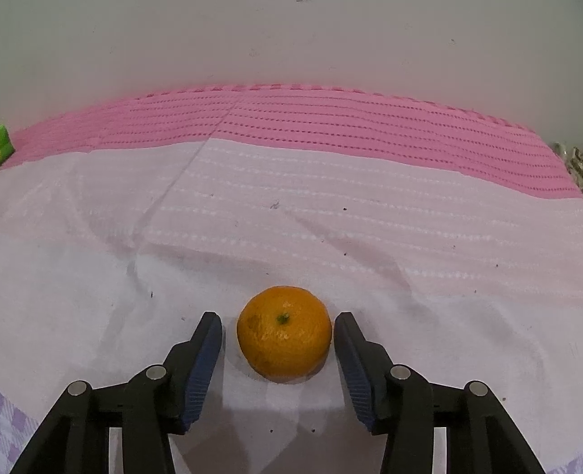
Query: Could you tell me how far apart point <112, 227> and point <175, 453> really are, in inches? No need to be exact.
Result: Straight line: 6 inches.
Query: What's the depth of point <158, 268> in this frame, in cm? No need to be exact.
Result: Depth: 14 centimetres.
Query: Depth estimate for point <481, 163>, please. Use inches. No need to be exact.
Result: The depth is 9 inches.
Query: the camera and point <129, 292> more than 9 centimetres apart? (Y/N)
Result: Y
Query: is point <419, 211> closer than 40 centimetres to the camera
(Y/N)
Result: Y
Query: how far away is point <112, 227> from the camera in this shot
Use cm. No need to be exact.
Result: About 16 centimetres.
